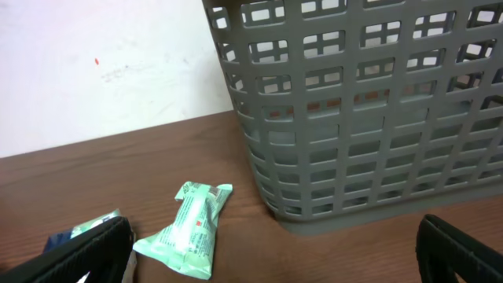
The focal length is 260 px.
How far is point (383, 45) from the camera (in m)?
0.164
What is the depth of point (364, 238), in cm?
27.7
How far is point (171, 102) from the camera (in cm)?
59.1
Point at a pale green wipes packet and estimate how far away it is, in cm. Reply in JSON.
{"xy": [181, 246], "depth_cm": 26.6}
